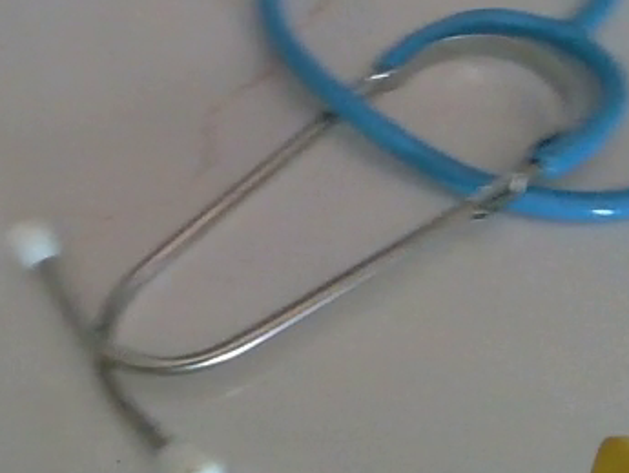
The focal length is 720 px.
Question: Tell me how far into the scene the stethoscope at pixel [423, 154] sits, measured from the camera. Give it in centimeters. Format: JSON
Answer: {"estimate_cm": 19.8}

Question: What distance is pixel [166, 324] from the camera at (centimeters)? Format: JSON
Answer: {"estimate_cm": 17.8}

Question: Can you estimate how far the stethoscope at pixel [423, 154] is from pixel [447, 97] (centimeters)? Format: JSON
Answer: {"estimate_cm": 3.2}

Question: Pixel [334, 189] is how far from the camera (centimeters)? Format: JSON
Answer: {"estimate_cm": 20.3}

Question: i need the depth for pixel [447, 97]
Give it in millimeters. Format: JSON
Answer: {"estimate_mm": 221}

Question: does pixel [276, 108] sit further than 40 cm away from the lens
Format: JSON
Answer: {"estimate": false}

